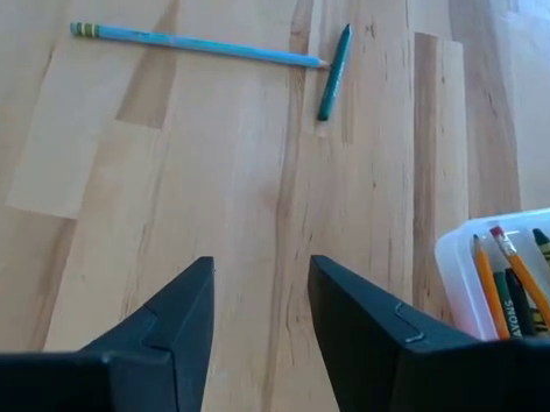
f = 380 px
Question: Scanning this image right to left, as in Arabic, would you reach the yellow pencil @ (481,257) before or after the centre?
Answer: before

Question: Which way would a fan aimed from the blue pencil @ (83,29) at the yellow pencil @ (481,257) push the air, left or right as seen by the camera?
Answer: right

